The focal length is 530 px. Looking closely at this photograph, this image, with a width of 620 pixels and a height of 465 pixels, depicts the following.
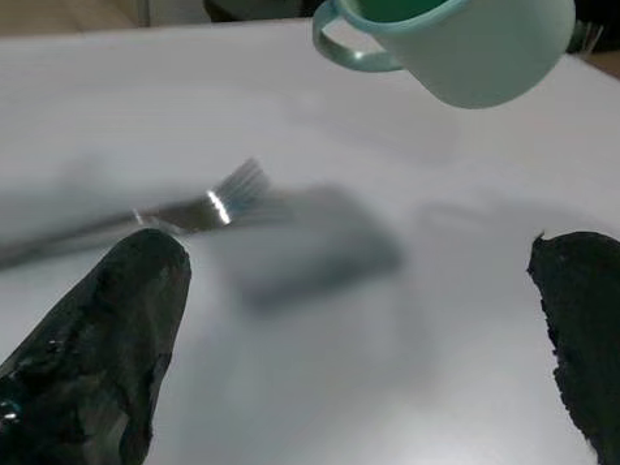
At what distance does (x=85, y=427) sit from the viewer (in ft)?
0.208

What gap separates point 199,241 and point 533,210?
0.181m

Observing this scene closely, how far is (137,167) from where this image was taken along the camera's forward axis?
271mm

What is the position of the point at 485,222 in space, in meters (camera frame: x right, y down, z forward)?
(0.092, -0.006, 0.277)

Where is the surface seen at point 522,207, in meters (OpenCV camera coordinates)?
(0.118, -0.014, 0.291)

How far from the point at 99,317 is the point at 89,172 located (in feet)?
0.708

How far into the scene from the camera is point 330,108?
341 millimetres

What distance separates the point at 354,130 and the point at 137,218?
145mm

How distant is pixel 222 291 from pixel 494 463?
120 millimetres

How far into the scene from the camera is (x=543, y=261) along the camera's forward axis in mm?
95

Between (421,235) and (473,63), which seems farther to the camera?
(421,235)

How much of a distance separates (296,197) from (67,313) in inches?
8.09

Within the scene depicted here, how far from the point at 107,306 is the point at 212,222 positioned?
0.180 meters

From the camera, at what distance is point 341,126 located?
32.7cm

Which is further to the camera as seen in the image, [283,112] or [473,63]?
[283,112]

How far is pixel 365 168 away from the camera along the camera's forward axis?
29.8cm

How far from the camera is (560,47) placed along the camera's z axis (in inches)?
8.84

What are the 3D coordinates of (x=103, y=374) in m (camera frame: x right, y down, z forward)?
(-0.026, 0.018, 0.067)

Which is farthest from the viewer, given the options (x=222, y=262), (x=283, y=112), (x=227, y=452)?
(x=283, y=112)

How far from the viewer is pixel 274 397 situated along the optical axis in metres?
0.191

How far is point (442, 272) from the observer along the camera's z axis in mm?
245

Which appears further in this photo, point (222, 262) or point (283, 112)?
point (283, 112)

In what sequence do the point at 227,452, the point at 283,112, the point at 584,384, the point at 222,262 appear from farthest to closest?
the point at 283,112
the point at 222,262
the point at 227,452
the point at 584,384
